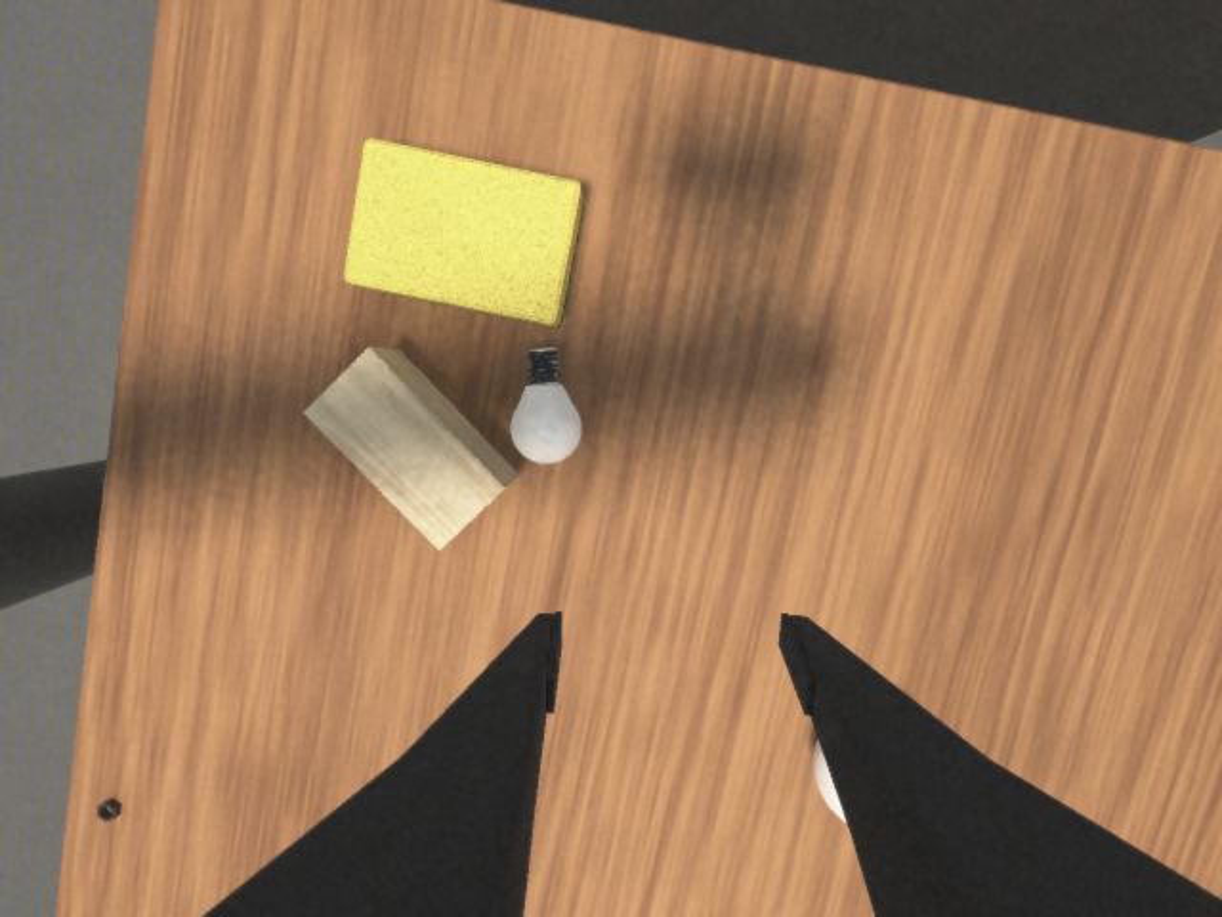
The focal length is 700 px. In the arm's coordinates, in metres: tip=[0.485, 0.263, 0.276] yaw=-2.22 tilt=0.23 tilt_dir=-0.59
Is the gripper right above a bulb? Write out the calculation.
Bulb: at (545, 413)
Spot straight below the gripper: (638, 458)
Offset right in the image ≈ -0.043 m
Offset up in the image ≈ 0.024 m
Image right, in the arm's axes = (cos(yaw), sin(yaw)) = (cos(-2.22), sin(-2.22)) = (-0.605, -0.797)
Image up, in the arm's axes = (-sin(yaw), cos(yaw)) = (0.797, -0.605)
Move = offset right · image right + offset up · image up = -0.043 · (-0.605, -0.797) + 0.024 · (0.797, -0.605) = (0.045, 0.020) m
Target = tip + move = (0.485, 0.263) + (0.045, 0.020) = (0.530, 0.283) m
Distance to move = √(0.045² + 0.020²) = 0.049 m
Lined up (within 0.02 m)? 0.049 ≥ 0.02, so no
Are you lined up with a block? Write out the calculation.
Block: at (411, 444)
Spot straight below the gripper: (638, 458)
Offset right in the image ≈ -0.101 m
Offset up in the image ≈ 0.010 m
Image right, in the arm's axes = (cos(yaw), sin(yaw)) = (cos(-2.22), sin(-2.22)) = (-0.605, -0.797)
Image up, in the arm's axes = (-sin(yaw), cos(yaw)) = (0.797, -0.605)
Move = offset right · image right + offset up · image up = -0.101 · (-0.605, -0.797) + 0.010 · (0.797, -0.605) = (0.069, 0.074) m
Target = tip + move = (0.485, 0.263) + (0.069, 0.074) = (0.554, 0.337) m
Distance to move = √(0.069² + 0.074²) = 0.101 m
Lined up (within 0.02 m)? 0.101 ≥ 0.02, so no
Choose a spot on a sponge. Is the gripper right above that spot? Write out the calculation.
Sponge: at (464, 234)
Spot straight below the gripper: (638, 458)
Offset right in the image ≈ -0.078 m
Offset up in the image ≈ 0.101 m
Image right, in the arm's axes = (cos(yaw), sin(yaw)) = (cos(-2.22), sin(-2.22)) = (-0.605, -0.797)
Image up, in the arm's axes = (-sin(yaw), cos(yaw)) = (0.797, -0.605)
Move = offset right · image right + offset up · image up = -0.078 · (-0.605, -0.797) + 0.101 · (0.797, -0.605) = (0.128, 0.001) m
Target = tip + move = (0.485, 0.263) + (0.128, 0.001) = (0.613, 0.264) m
Distance to move = √(0.128² + 0.001²) = 0.128 m
Lined up (within 0.02 m)? 0.128 ≥ 0.02, so no
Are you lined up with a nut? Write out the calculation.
Nut: at (105, 812)
Spot straight below the gripper: (638, 458)
Offset right in the image ≈ -0.282 m
Offset up in the image ≈ -0.195 m
Image right, in the arm's axes = (cos(yaw), sin(yaw)) = (cos(-2.22), sin(-2.22)) = (-0.605, -0.797)
Image up, in the arm's axes = (-sin(yaw), cos(yaw)) = (0.797, -0.605)
Move = offset right · image right + offset up · image up = -0.282 · (-0.605, -0.797) + (-0.195) · (0.797, -0.605) = (0.015, 0.343) m
Target = tip + move = (0.485, 0.263) + (0.015, 0.343) = (0.500, 0.606) m
Distance to move = √(0.015² + 0.343²) = 0.343 m
Lined up (within 0.02 m)? 0.343 ≥ 0.02, so no
